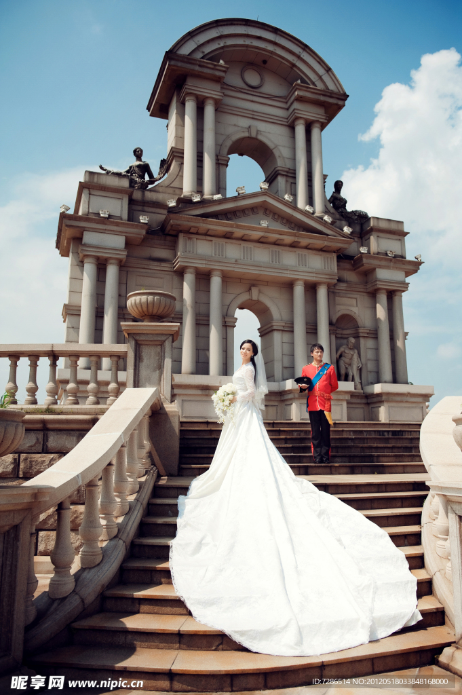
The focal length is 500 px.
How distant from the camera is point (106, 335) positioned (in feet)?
47.6

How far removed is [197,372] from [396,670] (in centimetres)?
1214

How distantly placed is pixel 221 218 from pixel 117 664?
1388cm

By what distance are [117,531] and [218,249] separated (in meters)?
11.9

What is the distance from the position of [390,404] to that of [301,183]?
8388 mm

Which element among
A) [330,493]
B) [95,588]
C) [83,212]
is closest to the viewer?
[95,588]

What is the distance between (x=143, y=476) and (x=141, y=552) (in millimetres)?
1251

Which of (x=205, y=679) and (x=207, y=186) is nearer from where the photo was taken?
(x=205, y=679)

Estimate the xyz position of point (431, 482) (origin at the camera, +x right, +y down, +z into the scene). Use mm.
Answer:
(1761, 1191, 4406)

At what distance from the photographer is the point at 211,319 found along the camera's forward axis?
1545 centimetres

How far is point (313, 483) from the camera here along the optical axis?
21.4 feet

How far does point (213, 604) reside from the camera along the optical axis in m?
3.94

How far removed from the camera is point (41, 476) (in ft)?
12.7

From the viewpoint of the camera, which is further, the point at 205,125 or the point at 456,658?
the point at 205,125

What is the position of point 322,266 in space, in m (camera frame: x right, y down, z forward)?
(3.10, -2.74, 16.94)

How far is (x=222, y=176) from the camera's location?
57.6 ft

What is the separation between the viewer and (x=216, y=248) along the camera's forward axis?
15633 mm

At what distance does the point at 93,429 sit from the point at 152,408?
5.82ft

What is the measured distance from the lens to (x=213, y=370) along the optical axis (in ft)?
49.1

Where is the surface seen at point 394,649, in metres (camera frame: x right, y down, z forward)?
(1.23, 2.27, 3.76)

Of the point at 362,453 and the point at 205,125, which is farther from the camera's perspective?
the point at 205,125

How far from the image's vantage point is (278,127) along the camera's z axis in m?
18.8

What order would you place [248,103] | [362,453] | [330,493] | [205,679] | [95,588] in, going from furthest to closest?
[248,103] → [362,453] → [330,493] → [95,588] → [205,679]
